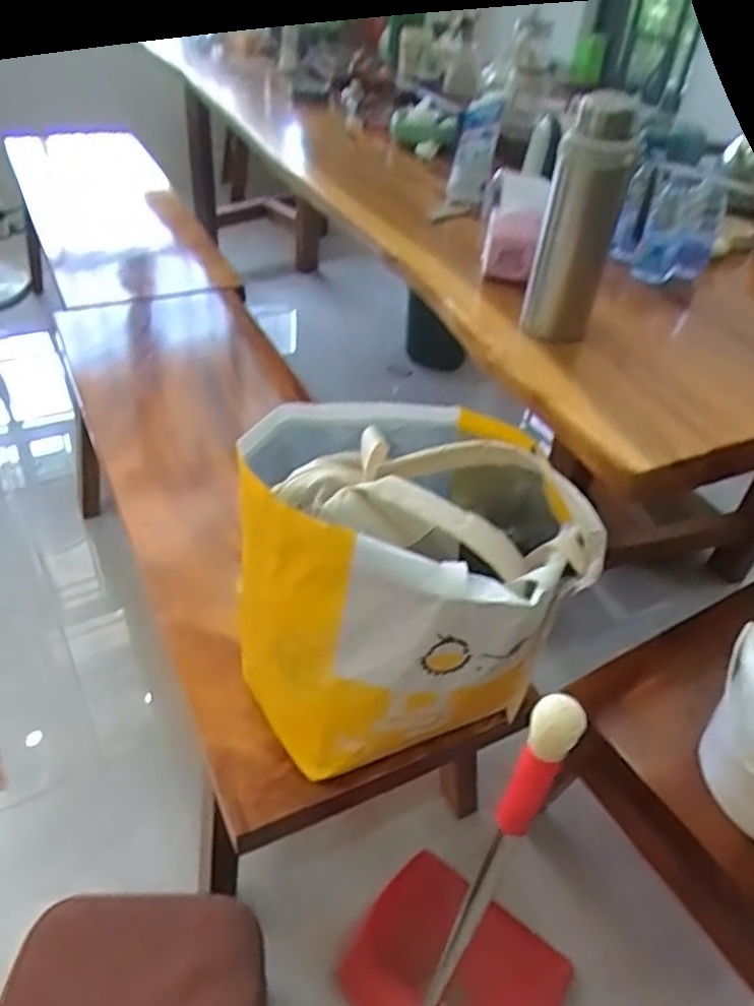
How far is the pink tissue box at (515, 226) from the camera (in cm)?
110.6
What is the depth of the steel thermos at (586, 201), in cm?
89.2
